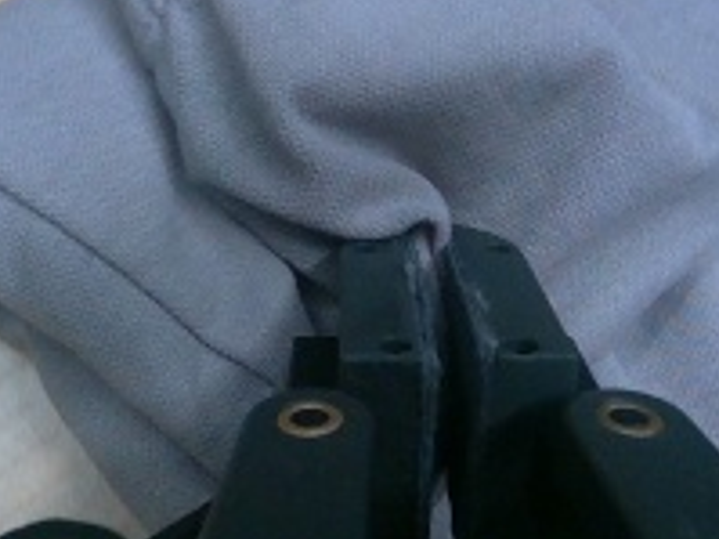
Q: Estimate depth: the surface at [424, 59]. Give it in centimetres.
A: 9.2 centimetres.
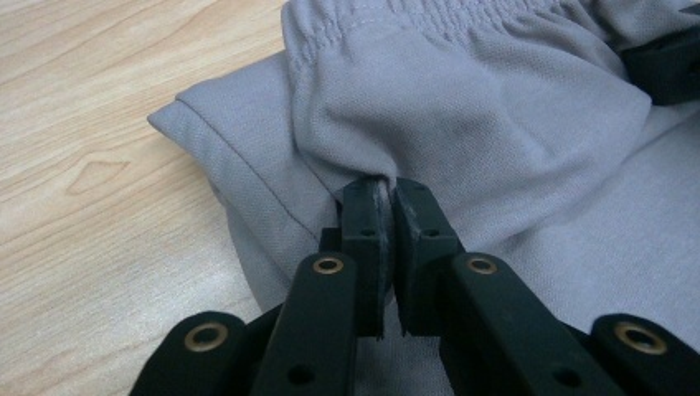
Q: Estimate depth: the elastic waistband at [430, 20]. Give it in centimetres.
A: 12.0 centimetres.
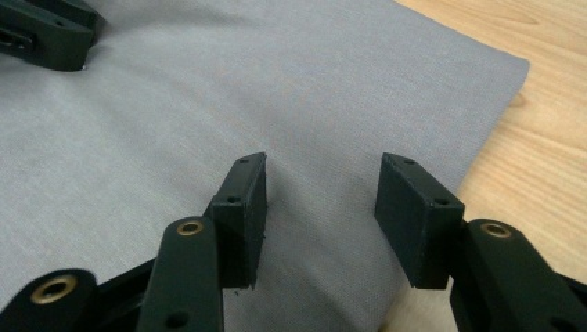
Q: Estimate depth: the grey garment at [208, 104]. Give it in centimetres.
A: 13.0 centimetres.
